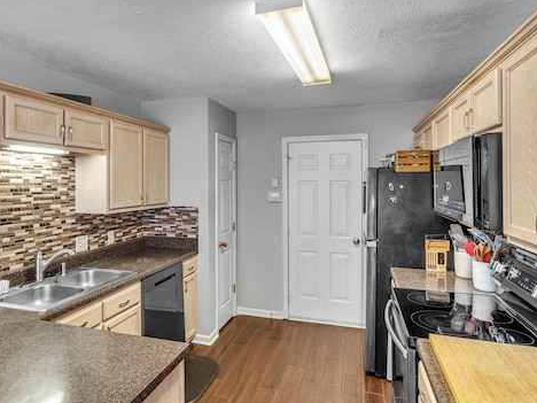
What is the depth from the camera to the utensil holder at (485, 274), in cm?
213.9
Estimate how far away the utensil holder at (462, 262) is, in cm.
242.0
